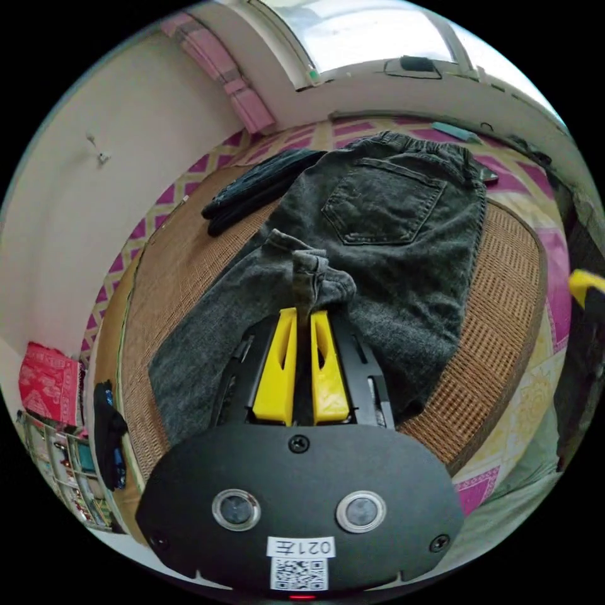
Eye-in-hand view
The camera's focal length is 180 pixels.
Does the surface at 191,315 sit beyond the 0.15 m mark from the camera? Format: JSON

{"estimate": true}

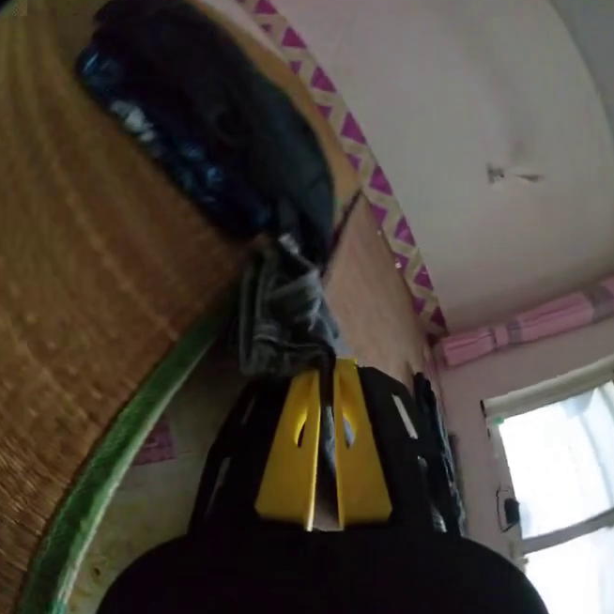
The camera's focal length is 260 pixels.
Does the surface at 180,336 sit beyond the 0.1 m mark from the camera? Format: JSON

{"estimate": true}

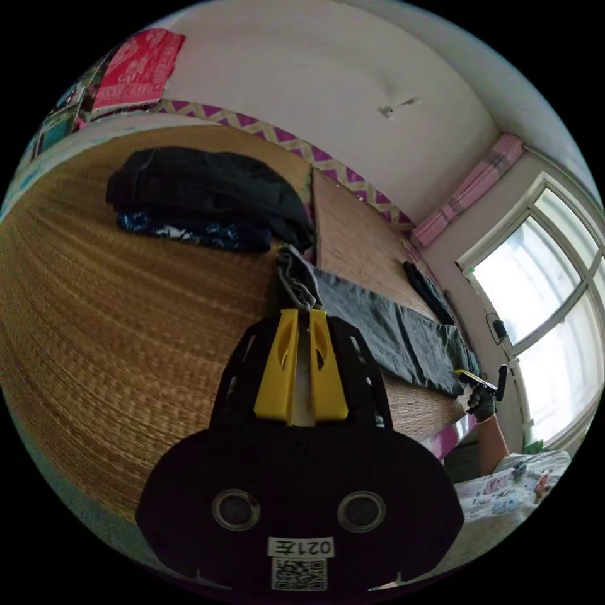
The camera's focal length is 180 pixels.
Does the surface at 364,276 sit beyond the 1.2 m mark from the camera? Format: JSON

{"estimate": false}

